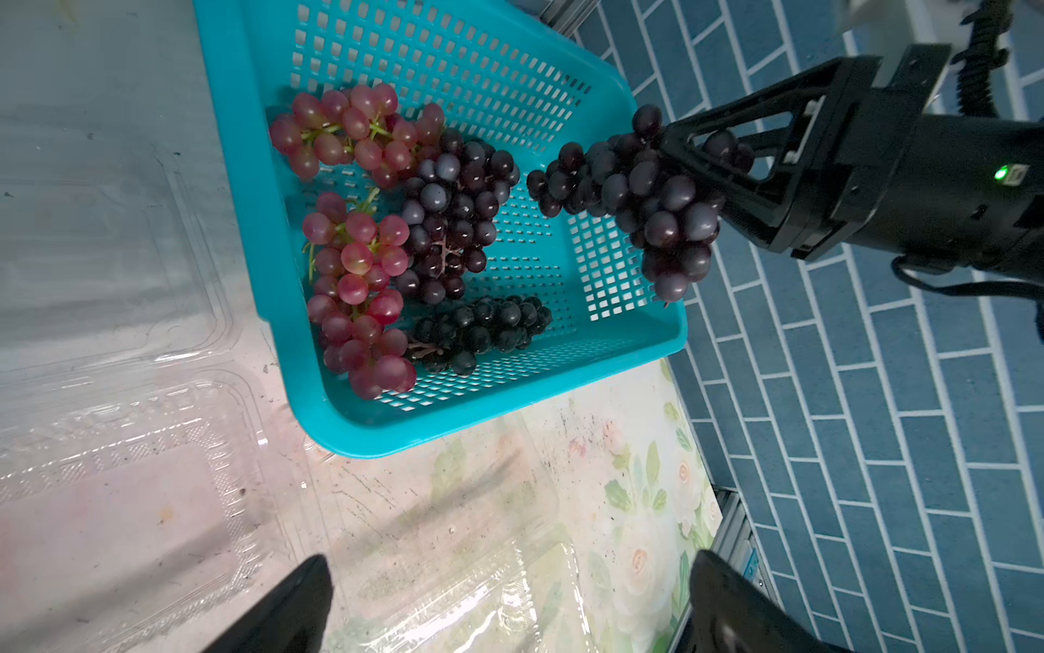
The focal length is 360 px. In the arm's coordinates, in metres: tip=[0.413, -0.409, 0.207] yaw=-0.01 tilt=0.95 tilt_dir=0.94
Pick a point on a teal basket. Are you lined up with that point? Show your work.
Teal basket: pixel (523, 91)
Where the gripper would land if lowered vertically: (326, 494)
Gap right in the image ≈ 0.109 m
Gap up in the image ≈ 0.315 m
Image right, in the arm's axes = (cos(yaw), sin(yaw)) = (cos(-0.01), sin(-0.01)) = (1.000, -0.010)
Image up, in the arm's axes = (-sin(yaw), cos(yaw)) = (0.010, 1.000)
Move = gap right × image right + gap up × image up = 0.109 × (1.000, -0.010) + 0.315 × (0.010, 1.000) = (0.112, 0.314) m
New position = tip + move = (0.413, -0.409) + (0.112, 0.314) = (0.525, -0.095) m
Distance to move = √(0.112² + 0.314²) = 0.333 m
Lined up (within 0.02 m)? 0.333 ≥ 0.02, so no
